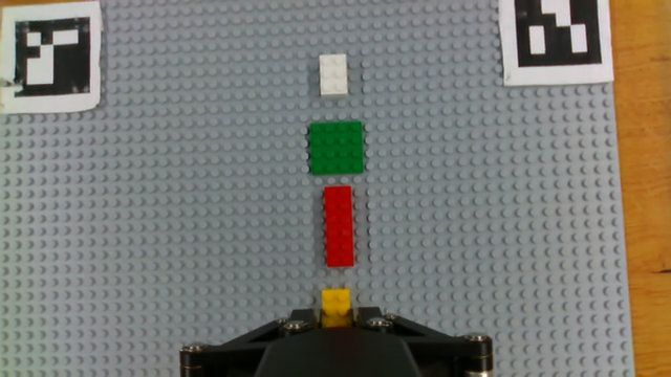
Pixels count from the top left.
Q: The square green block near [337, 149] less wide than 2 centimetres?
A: No
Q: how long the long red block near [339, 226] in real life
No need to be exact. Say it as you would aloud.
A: Five centimetres
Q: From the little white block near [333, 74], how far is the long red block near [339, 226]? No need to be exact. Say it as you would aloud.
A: Nine centimetres
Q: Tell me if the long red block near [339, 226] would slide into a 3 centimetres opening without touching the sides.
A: Yes
